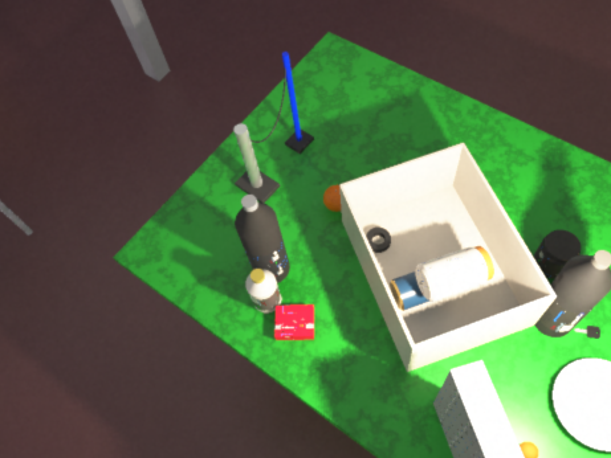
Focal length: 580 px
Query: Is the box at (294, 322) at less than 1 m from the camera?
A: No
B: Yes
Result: A
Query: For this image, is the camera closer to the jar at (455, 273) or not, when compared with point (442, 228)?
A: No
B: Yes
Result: B
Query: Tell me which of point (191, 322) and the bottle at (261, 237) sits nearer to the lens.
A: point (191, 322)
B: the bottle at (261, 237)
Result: B
